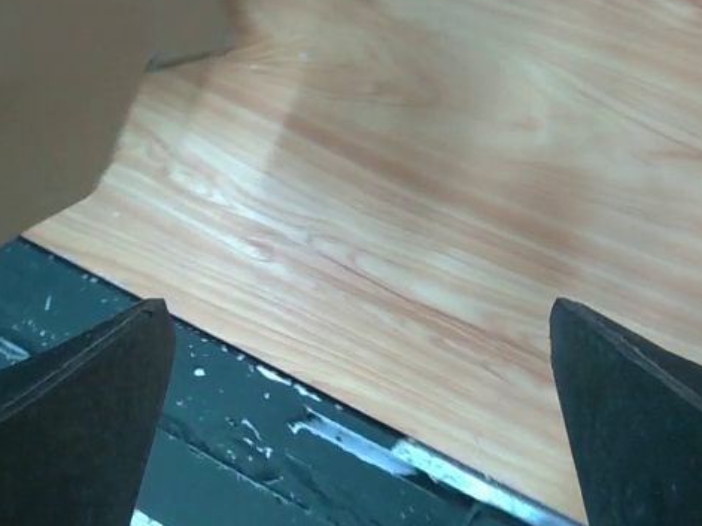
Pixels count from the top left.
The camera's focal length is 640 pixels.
Question: Can you tell how far the surface at (543, 456) is from the camera, in cm?
Answer: 32.4 cm.

Question: How far would I have to move to get from the surface at (36, 236) to the surface at (362, 63) in a straight line, in cm?
Answer: 22.3 cm.

Question: Range to the surface at (362, 63), in cm?
Answer: 32.1 cm.

Question: Compute the depth of the surface at (36, 236) in camera coordinates. [cm]
Answer: 38.7 cm.

Question: Which of the surface at (659, 215) and the surface at (270, 292) is at the greater distance from the camera?
Answer: The surface at (270, 292).

Question: Let me check the distance from the surface at (659, 215) to the surface at (467, 279). [cm]
Answer: 9.5 cm.

Question: does the camera sit more than 25 cm from the surface at (215, 347)
Answer: Yes.

